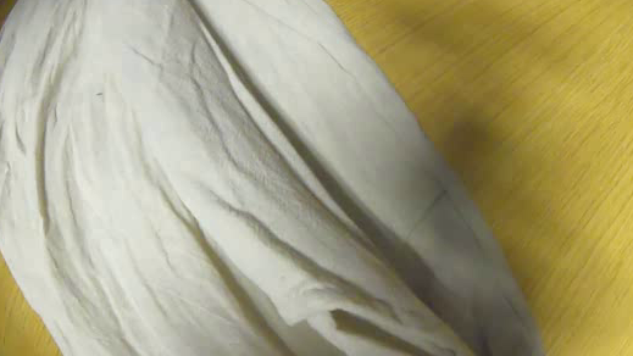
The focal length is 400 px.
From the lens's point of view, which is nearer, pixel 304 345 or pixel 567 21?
pixel 304 345

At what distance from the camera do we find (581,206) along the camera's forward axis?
0.149 metres

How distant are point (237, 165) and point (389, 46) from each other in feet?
0.326

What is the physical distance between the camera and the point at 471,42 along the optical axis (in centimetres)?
18.7

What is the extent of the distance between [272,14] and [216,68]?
4.3 cm

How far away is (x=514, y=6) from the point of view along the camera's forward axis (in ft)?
0.642

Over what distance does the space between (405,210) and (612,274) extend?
10.6 cm

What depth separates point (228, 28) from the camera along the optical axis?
0.627ft

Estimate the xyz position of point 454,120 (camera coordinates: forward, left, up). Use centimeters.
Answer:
(17.0, -6.2, 3.1)

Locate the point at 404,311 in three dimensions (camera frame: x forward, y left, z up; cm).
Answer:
(12.6, -2.8, -5.2)

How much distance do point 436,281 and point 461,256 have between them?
0.015m

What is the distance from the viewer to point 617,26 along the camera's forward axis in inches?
7.22

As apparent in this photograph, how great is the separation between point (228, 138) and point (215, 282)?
2.53 inches

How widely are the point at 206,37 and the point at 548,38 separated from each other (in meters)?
0.188

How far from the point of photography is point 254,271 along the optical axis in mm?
146

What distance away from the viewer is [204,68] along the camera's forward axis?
0.180 meters

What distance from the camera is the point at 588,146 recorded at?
15.8 cm

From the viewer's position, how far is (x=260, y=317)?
0.467 feet

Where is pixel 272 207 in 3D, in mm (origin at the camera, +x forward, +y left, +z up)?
(150, 17, -12)
